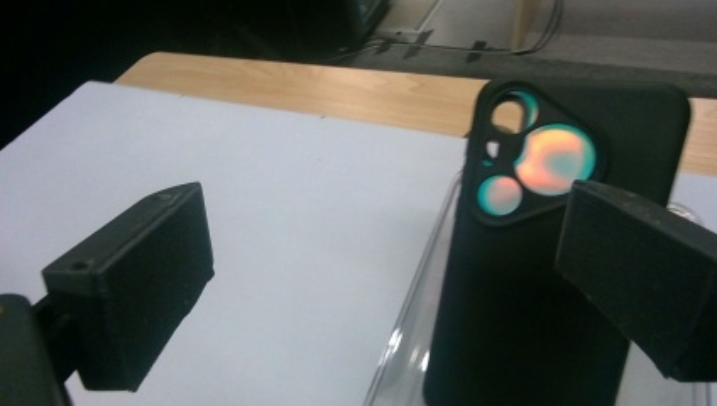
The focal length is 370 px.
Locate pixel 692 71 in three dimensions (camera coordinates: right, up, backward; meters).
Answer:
(1.102, 0.431, -1.205)

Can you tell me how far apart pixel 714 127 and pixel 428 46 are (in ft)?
4.816

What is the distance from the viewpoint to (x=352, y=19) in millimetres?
1467

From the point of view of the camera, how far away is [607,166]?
148 mm

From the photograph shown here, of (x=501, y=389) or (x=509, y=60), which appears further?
(x=509, y=60)

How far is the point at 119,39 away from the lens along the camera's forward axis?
117.5cm

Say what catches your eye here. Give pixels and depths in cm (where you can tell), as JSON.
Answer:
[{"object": "black phone case", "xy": [541, 279], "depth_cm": 15.9}, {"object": "clear plastic tray", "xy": [415, 337]}]

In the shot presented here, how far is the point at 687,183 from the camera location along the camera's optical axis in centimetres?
23.4

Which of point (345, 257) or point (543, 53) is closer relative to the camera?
point (345, 257)

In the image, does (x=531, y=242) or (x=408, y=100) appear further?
(x=408, y=100)

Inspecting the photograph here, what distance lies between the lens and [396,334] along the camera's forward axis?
21.7 centimetres

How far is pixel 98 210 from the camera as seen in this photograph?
34.7 cm

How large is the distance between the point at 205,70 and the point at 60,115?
0.195 m

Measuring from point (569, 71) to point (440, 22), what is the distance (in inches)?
24.73

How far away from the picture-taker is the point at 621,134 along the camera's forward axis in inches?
5.76

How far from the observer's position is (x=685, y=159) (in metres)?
0.266

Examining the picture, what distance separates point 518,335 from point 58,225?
0.404 meters

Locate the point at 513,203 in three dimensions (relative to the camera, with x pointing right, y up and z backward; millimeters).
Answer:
(68, -1, -161)
